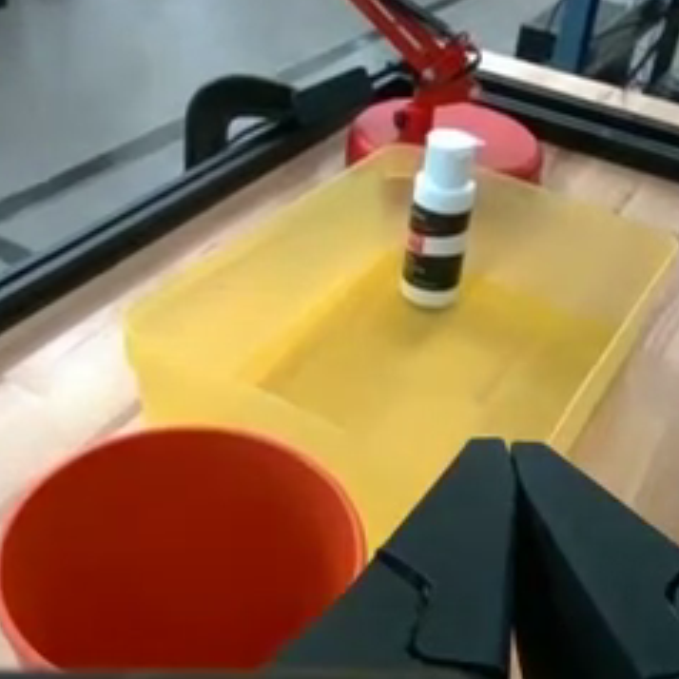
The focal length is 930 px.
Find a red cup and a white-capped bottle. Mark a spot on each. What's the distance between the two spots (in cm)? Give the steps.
Red cup: at (181, 543), depth ≈ 26.7 cm
White-capped bottle: at (449, 169), depth ≈ 49.0 cm
Gap in the image plane ≈ 17.1 cm
Depth gap = 49.0 - 26.7 = 22.3 cm
Total distance = sqrt(gap in the image plane^2 + depth gap^2) = sqrt(17.1^2 + 22.3^2) = 28.1 cm
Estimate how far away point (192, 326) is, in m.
0.43
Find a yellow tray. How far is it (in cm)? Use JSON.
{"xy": [283, 346], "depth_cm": 49.3}
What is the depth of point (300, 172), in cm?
66.7
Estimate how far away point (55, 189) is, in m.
2.31
